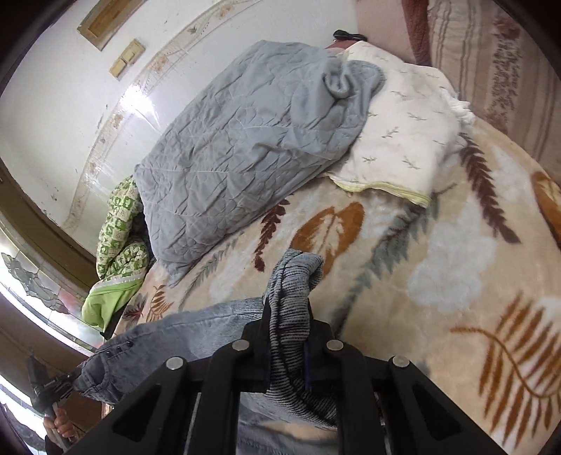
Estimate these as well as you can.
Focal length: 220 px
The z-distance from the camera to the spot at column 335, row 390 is 6.4 centimeters.
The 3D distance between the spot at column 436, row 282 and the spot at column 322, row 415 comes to 17.0 centimeters.
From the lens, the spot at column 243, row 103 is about 33.7 centimeters away.
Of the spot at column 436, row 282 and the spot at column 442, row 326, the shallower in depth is the spot at column 442, row 326.
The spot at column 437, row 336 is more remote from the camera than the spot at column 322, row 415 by 7.0 centimeters.
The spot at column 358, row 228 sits 27.8 centimeters from the camera.
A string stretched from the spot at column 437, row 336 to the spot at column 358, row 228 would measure 17.4 centimeters.
